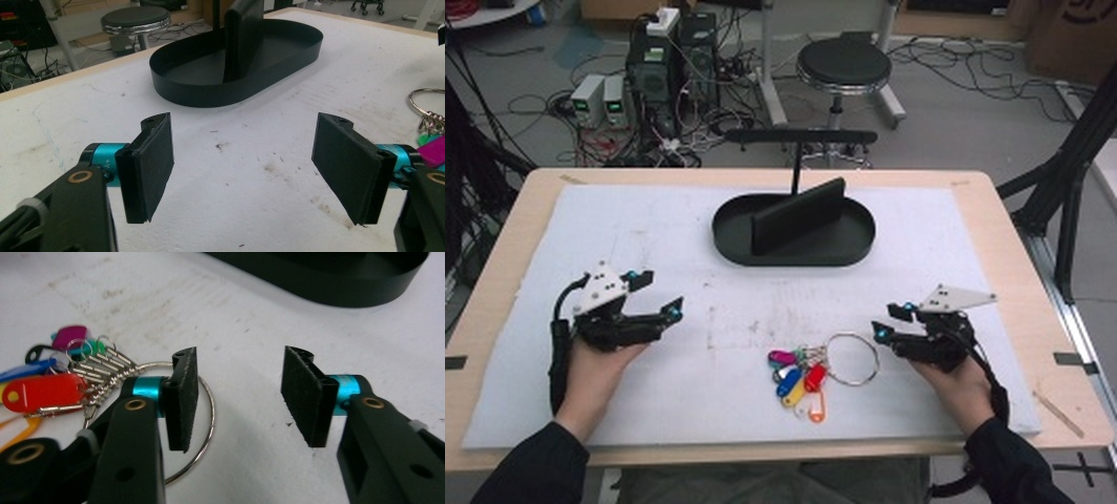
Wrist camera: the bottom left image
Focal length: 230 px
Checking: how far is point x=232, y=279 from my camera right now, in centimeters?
approximately 24.1 cm
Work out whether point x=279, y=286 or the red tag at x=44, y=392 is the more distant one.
point x=279, y=286
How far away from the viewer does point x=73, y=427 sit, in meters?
approximately 0.147 m
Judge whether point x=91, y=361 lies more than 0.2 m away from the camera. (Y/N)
N
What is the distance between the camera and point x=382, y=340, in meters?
approximately 0.185 m
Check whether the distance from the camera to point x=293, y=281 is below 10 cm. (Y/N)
N
